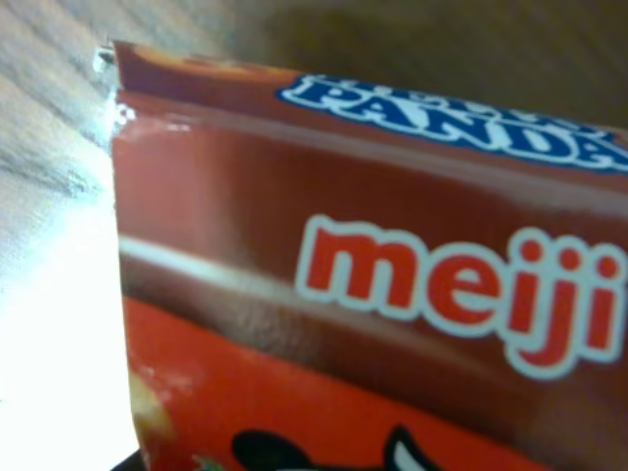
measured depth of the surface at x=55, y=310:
10.5 cm
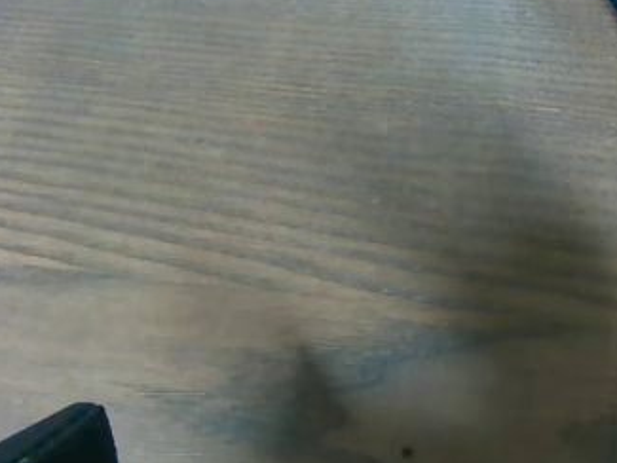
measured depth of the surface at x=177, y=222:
21.5 cm
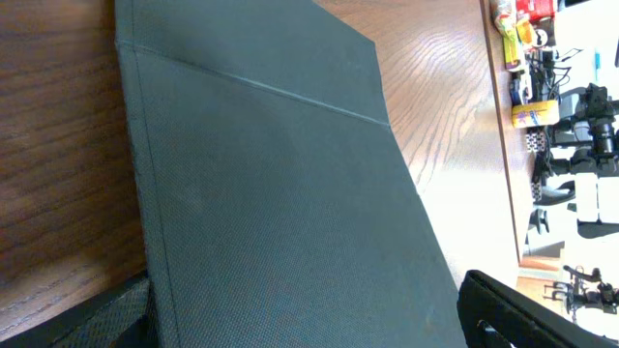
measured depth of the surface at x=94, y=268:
11.2 cm
